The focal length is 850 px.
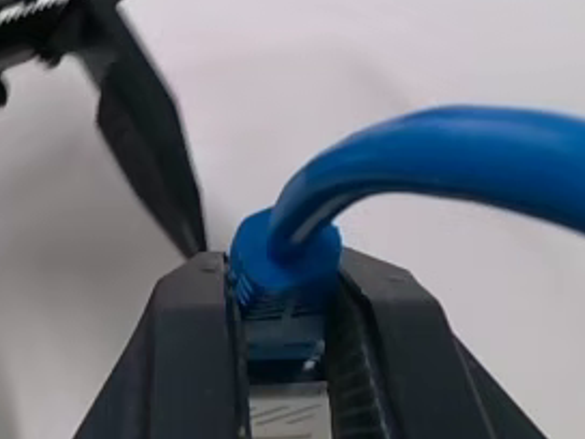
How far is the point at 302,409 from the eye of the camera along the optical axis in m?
0.099

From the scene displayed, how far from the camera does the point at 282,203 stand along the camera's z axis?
7.5cm

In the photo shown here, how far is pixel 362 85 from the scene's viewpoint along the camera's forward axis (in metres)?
0.311

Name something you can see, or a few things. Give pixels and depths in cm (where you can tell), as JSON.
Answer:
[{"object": "white coupler", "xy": [289, 422], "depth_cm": 10.2}, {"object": "blue cable", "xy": [543, 186]}]

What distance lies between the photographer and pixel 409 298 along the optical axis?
0.080 metres

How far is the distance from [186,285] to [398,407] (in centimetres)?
2.4

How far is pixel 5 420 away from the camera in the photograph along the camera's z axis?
0.705ft

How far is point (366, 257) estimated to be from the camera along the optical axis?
9.0cm

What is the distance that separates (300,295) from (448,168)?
28 mm

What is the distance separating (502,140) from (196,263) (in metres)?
0.039

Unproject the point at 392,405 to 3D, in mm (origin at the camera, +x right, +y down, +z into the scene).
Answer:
(8, 15, 69)

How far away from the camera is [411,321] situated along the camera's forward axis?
0.077m

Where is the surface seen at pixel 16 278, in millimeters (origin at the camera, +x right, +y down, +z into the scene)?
(-85, 19, 253)

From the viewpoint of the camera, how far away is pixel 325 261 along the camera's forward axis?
82 mm
